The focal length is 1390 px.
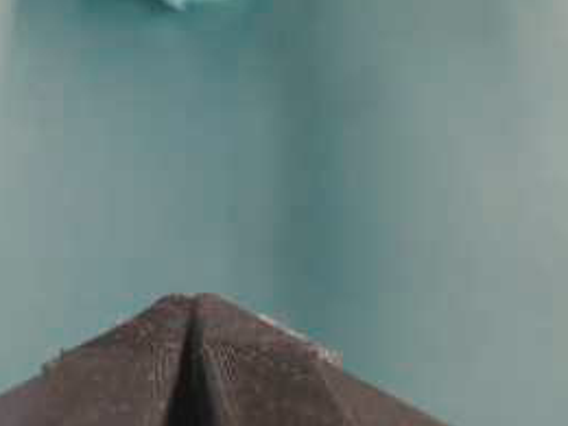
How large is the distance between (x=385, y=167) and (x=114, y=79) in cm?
8.4

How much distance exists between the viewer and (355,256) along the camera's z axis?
38.5 cm

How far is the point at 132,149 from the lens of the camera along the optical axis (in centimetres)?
39.6

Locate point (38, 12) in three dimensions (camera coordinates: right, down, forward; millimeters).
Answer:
(-76, -63, 430)

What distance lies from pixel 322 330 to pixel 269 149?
6.8cm

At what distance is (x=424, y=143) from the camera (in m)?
0.425

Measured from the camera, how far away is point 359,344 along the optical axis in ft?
1.193

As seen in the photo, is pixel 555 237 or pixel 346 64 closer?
pixel 555 237

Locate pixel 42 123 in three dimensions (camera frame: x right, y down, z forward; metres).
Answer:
(-0.069, -0.026, 0.396)

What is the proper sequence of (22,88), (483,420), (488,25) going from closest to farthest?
1. (483,420)
2. (22,88)
3. (488,25)

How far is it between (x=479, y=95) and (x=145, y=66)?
4.15 inches

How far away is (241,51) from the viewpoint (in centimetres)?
43.7

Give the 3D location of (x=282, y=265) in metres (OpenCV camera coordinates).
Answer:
(0.000, 0.014, 0.377)

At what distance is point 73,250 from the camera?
365mm

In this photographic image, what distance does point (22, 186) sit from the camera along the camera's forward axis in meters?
0.378

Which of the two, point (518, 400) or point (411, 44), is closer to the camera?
point (518, 400)

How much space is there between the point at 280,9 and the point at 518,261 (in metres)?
0.119

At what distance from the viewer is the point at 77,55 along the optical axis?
1.376 ft

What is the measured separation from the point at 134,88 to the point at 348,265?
8.7 centimetres

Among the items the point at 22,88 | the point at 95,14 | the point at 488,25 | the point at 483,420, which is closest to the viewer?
the point at 483,420

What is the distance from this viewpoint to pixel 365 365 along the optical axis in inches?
14.16

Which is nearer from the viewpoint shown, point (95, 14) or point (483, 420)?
point (483, 420)

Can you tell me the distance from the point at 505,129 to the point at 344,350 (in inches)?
4.32
